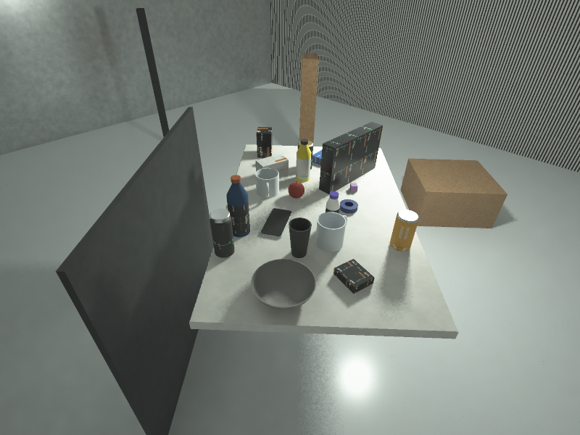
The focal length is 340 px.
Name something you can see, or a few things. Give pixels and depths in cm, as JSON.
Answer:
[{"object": "cup", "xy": [299, 237], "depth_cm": 99.6}, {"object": "bottle", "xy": [238, 207], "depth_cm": 106.2}, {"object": "box", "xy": [264, 141], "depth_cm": 155.3}]

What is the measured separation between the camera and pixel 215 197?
9.480 feet

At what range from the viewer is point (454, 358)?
173.6cm

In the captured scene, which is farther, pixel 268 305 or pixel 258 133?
pixel 258 133

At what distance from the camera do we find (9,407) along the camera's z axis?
151.0 centimetres

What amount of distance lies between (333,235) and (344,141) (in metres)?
0.420

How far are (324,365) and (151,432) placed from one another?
2.655ft

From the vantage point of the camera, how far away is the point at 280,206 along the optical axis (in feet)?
4.207

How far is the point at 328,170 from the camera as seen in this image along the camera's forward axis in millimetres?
1301

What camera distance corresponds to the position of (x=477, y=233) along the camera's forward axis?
255.5cm

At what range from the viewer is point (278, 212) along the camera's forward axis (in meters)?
1.234

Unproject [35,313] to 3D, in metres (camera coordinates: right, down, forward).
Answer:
(-1.426, 0.539, 1.913)

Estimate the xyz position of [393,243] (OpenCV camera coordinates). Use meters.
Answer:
(0.330, 0.082, 1.089)

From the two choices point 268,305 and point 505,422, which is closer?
point 268,305

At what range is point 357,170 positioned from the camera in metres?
1.431

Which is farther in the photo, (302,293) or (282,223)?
(282,223)

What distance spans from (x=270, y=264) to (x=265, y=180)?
409mm

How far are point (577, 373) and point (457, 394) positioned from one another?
64.9 centimetres
